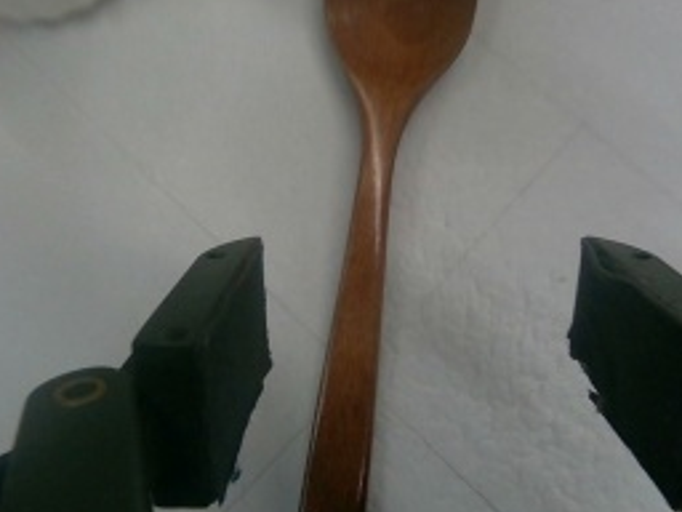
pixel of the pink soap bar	not in this picture
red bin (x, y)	no red bin in view
